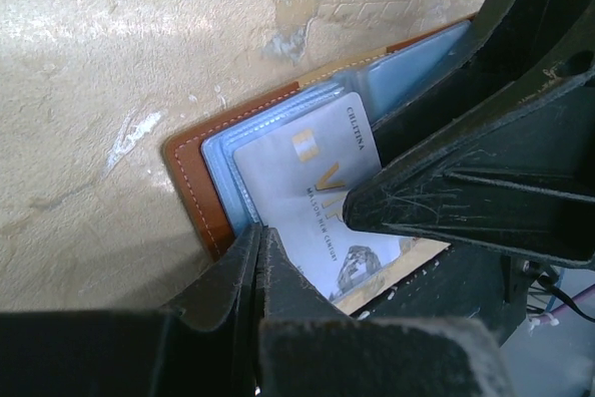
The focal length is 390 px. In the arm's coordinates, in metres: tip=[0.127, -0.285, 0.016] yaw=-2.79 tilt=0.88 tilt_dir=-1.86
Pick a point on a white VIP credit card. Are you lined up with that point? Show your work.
White VIP credit card: at (300, 169)
Where the gripper would land, going straight down: (248, 229)
Error right in the image ≈ 0.014 m
Error up in the image ≈ 0.025 m
Image right, in the arm's axes = (cos(yaw), sin(yaw)) = (cos(-2.79), sin(-2.79)) = (-0.939, -0.344)
Image up, in the arm's axes = (-sin(yaw), cos(yaw)) = (0.344, -0.939)
Move = error right × image right + error up × image up = 0.014 × (-0.939, -0.344) + 0.025 × (0.344, -0.939) = (-0.005, -0.028) m
New position = tip + move = (0.127, -0.285) + (-0.005, -0.028) = (0.122, -0.313) m
Length of the move = √((-0.005)² + (-0.028)²) = 0.028 m
Lined up (within 0.02 m)? 0.028 ≥ 0.02, so no
